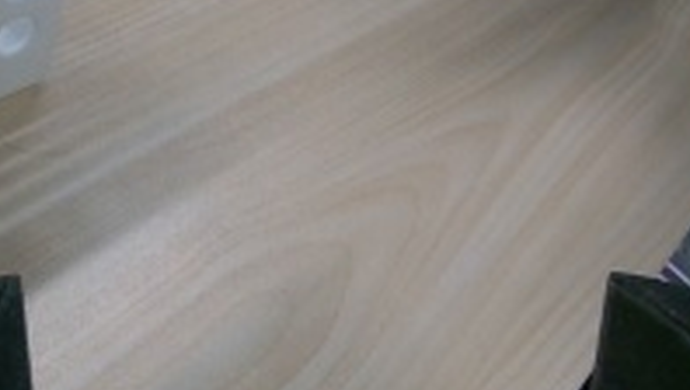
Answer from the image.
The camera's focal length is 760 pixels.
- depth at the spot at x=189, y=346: 150 mm
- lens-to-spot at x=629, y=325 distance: 89 mm
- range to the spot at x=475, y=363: 180 mm
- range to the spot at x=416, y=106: 227 mm
